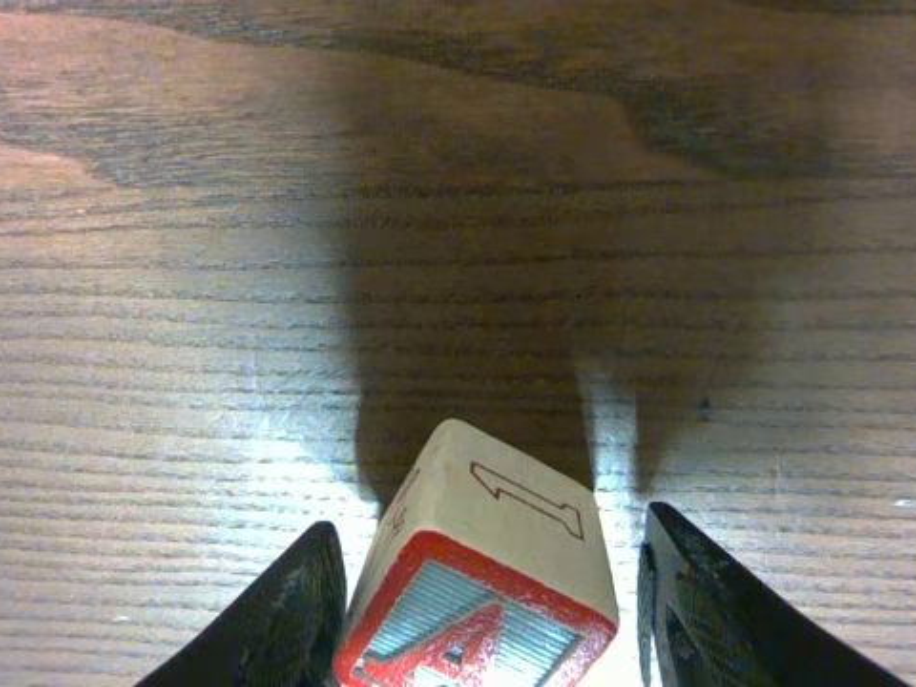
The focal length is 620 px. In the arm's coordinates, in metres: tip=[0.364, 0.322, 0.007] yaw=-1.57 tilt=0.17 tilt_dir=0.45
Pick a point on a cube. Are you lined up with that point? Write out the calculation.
Cube: pixel (485, 607)
Spot straight below the gripper: (475, 568)
Gap right in the picture ~ 0.002 m
Gap up in the picture ~ 0.002 m
Picture right, in the arm's axes = (cos(yaw), sin(yaw)) = (cos(-1.57), sin(-1.57)) = (0.001, -1.000)
Picture up, in the arm's axes = (-sin(yaw), cos(yaw)) = (1.000, 0.001)
Move = gap right * picture right + gap up * picture up = 0.002 * (0.001, -1.000) + 0.002 * (1.000, 0.001) = (0.002, -0.002) m
Goal = tip + move = (0.364, 0.322) + (0.002, -0.002) = (0.366, 0.320) m
Distance to move = sqrt(0.002**2 + (-0.002)**2) = 0.003 m
Lined up (within 0.02 m)? 0.003 < 0.02, so yes
